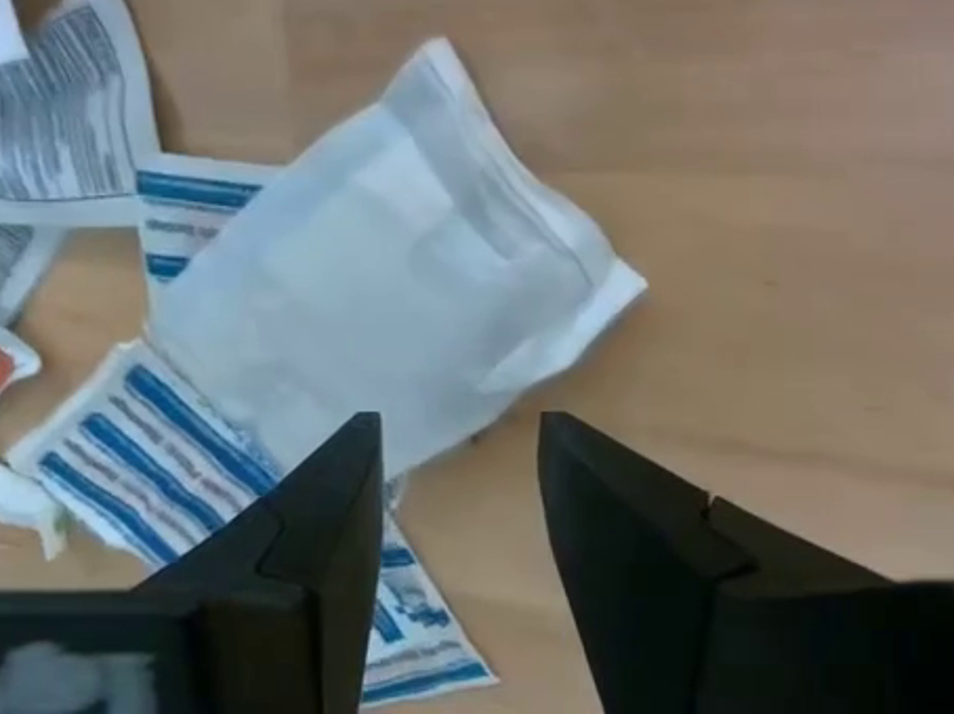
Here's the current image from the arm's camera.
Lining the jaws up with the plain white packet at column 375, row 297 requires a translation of 2 cm left and 2 cm up.
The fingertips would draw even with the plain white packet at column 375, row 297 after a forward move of 2 cm.
